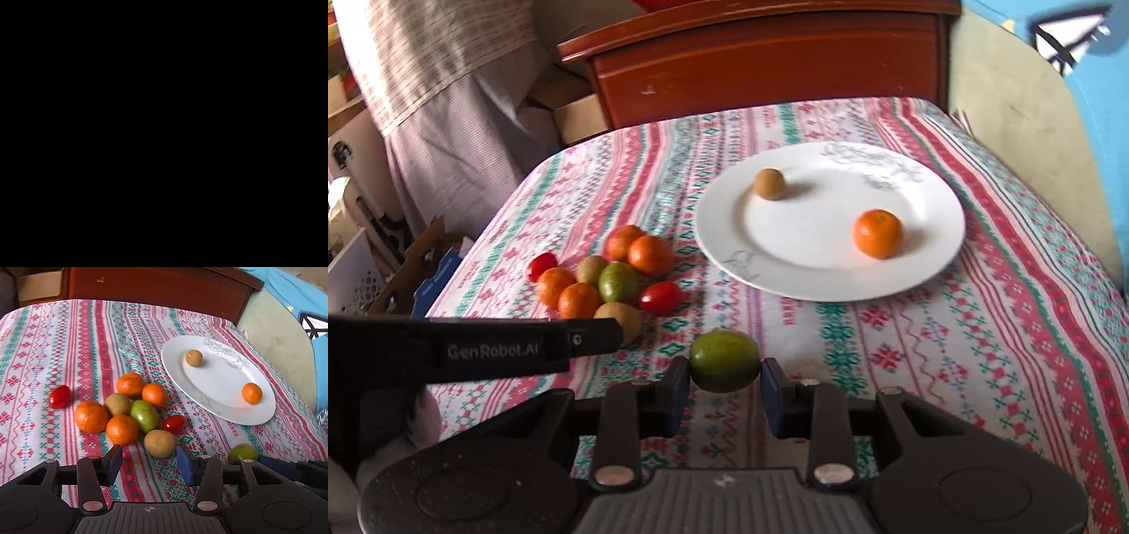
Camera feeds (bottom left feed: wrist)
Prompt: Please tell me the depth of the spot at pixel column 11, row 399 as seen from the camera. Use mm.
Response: 173

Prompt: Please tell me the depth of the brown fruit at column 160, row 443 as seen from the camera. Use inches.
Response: 6.8

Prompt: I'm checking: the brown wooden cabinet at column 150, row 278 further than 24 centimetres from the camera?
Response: yes

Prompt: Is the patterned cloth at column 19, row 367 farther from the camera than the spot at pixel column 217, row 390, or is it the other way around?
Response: spot at pixel column 217, row 390

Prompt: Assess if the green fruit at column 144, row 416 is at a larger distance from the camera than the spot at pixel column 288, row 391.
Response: no

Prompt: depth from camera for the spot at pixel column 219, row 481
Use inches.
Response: 3.1

